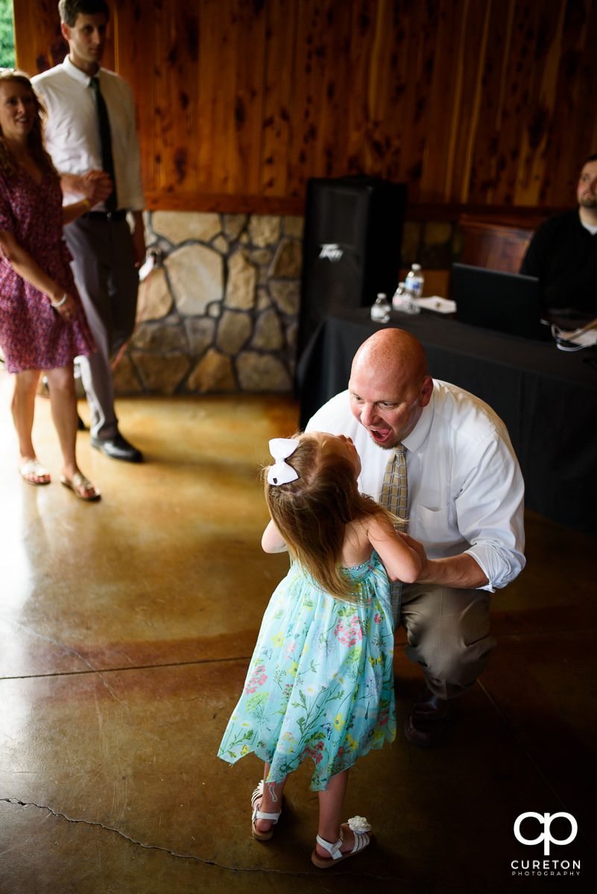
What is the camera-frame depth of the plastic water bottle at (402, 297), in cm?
304.7
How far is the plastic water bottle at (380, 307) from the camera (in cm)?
286.7
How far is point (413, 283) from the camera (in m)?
3.084
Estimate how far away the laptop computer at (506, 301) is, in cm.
261.3
